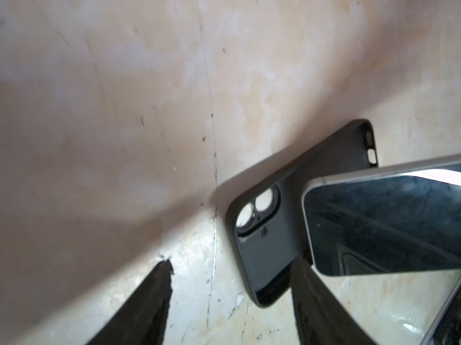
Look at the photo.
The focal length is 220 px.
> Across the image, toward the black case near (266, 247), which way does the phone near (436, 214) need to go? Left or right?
left
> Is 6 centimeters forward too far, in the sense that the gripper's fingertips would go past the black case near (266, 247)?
Yes
